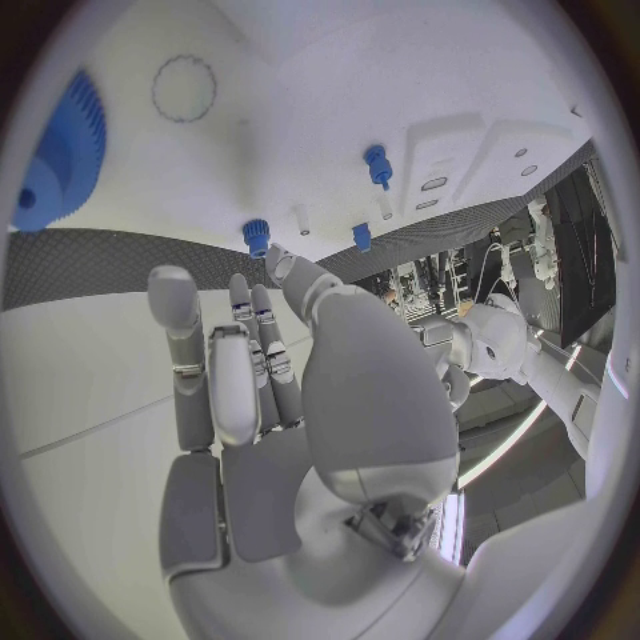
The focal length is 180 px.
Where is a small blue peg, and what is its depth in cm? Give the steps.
Position in the image: (256, 236)
Endpoints: (244, 238), (270, 238)
Size in pixels = 270 - 244 = 26 px
Real size ≈ 2.1 cm
Distance from the camera = focal length × real size / size in pixels = 180 × 2.1 / 26 = 14.5 cm
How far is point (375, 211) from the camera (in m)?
0.17
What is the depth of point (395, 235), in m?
0.27
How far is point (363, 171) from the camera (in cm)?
11.0
